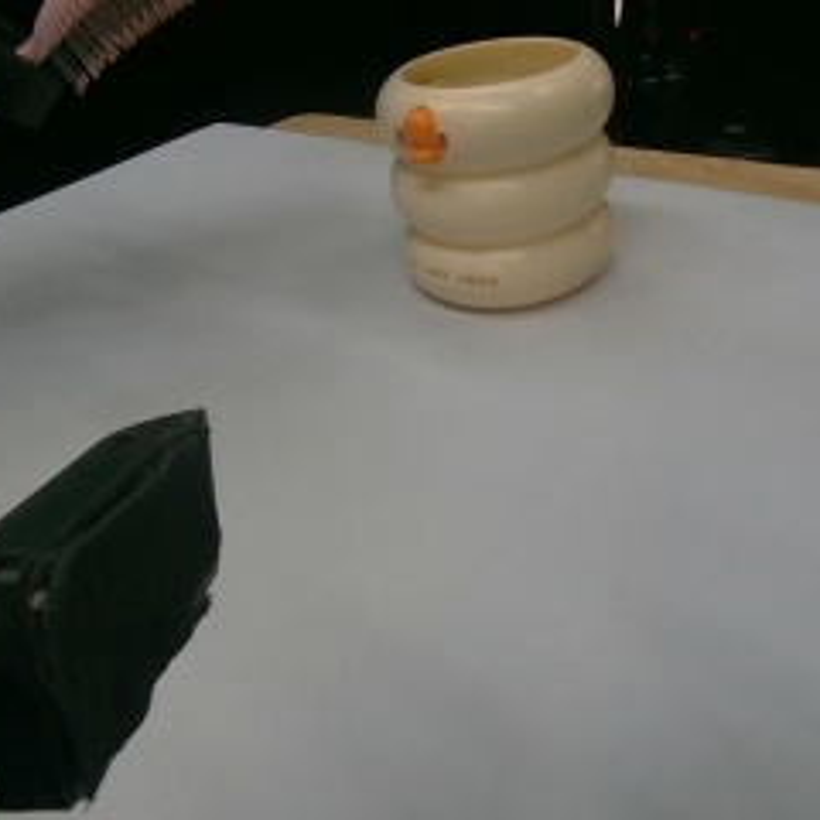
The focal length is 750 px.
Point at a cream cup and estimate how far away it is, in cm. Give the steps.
Location: (497, 104)
Opposite edges: (377, 119), (612, 93)
Size in the image = sqrt((612 - 377)^2 + (119 - 93)^2) = 236 px
Physical size ≈ 9.6 cm
Distance from the camera = focal length * physical size / size in the image = 750 * 9.6 / 236 = 30.5 cm
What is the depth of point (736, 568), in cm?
21.1
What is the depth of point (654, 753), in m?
0.173
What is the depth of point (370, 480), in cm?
26.2
